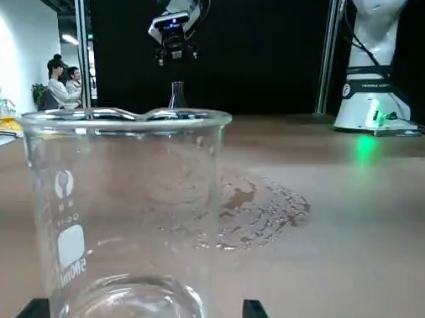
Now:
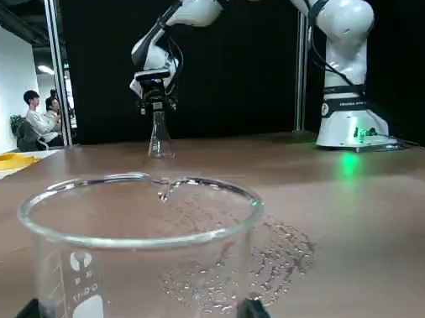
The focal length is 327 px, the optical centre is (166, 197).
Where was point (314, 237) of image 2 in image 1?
[312, 201]
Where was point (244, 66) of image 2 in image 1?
[270, 44]
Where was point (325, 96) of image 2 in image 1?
[348, 77]
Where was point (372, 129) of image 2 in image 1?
[393, 113]
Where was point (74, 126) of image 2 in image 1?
[94, 97]
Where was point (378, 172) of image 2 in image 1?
[391, 153]
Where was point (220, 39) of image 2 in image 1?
[247, 13]
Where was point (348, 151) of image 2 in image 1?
[365, 134]
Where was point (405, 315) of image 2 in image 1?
[381, 263]
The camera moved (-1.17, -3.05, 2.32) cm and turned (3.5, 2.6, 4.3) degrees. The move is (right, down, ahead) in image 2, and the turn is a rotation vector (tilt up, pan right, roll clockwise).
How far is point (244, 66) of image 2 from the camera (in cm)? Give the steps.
Match in image 1: (270, 44)
Lens distortion: small
With the camera's turn undone = (270, 44) rotated by (-3.5, -2.6, -4.3) degrees = (241, 63)
Parallax in x = 241 − 244 = -3 px, too small to triangulate
Depth by eye ≈ 156.4 cm
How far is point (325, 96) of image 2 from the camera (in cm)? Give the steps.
Match in image 1: (348, 77)
Lens distortion: small
With the camera's turn undone = (348, 77) rotated by (-3.5, -2.6, -4.3) degrees = (317, 90)
Parallax in x = 317 − 325 = -8 px, too small to triangulate
Depth by eye ≈ 98.2 cm
